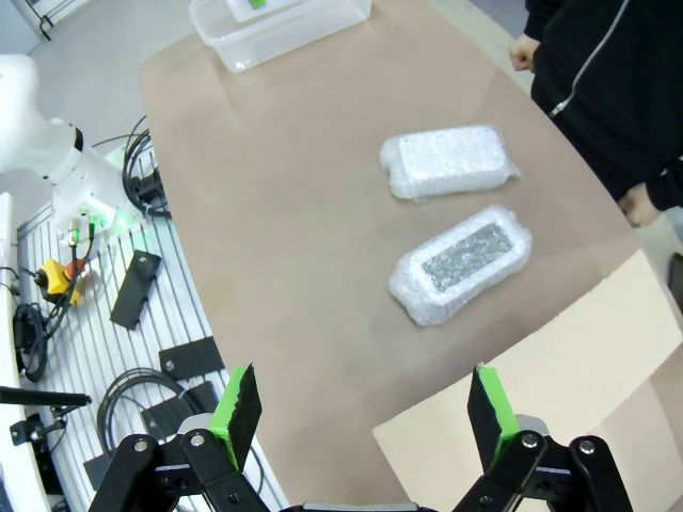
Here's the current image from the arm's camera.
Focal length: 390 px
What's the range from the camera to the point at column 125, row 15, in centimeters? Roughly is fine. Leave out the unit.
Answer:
231
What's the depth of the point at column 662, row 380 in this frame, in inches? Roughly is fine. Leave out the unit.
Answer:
15
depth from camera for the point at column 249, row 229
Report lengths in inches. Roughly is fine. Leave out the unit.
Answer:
21
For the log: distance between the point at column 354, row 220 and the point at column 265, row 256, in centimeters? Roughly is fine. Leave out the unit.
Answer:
13
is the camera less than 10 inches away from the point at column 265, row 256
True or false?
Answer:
False
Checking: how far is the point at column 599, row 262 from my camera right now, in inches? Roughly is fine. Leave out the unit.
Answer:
18
